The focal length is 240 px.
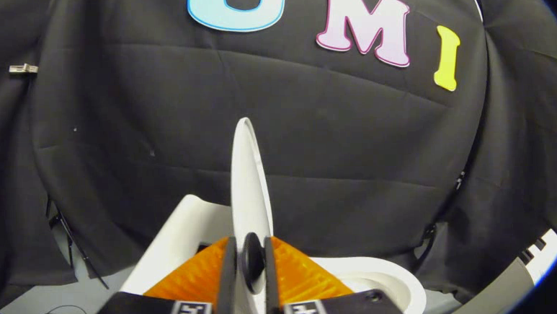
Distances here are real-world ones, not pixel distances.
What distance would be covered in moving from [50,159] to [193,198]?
623 millimetres

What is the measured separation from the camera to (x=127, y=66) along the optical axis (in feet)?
1.73

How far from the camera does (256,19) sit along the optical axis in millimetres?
564

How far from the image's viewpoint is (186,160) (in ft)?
2.18

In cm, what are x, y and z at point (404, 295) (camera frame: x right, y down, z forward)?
(35.5, 43.0, 46.3)

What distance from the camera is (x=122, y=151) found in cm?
61.5

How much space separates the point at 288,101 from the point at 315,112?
93mm

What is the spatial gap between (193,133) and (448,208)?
1290 millimetres

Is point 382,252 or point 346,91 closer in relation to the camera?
point 346,91

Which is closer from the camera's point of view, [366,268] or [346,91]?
[366,268]

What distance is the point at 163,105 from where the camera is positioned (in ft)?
1.95

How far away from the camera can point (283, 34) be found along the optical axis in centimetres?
59.6

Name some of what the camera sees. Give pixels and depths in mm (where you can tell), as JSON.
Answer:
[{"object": "white tank", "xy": [179, 231], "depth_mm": 370}, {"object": "white toilet lid", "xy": [249, 180]}]

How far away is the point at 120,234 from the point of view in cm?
72.0

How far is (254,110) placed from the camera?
0.66 meters

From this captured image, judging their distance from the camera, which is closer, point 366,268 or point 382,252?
point 366,268

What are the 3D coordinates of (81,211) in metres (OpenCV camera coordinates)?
(-0.746, 0.258, 0.650)

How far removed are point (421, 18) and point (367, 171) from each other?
0.73 metres
